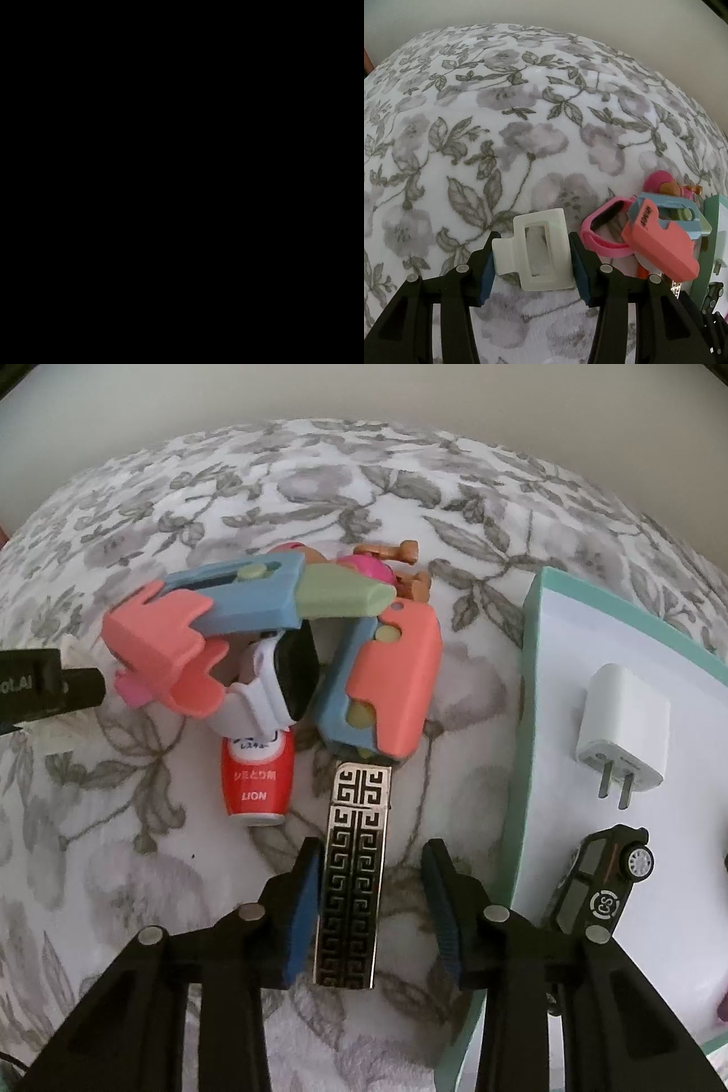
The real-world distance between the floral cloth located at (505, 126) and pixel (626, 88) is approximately 0.195 m.
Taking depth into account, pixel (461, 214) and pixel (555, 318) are 0.126 m apart.
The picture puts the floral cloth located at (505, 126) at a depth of 0.173 m.
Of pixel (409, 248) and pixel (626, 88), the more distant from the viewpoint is pixel (626, 88).
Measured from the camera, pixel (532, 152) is 0.166 m away.
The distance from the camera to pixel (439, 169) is 0.150 m.
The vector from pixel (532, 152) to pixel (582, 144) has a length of 0.053 m.
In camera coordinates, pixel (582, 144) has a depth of 0.175 m.
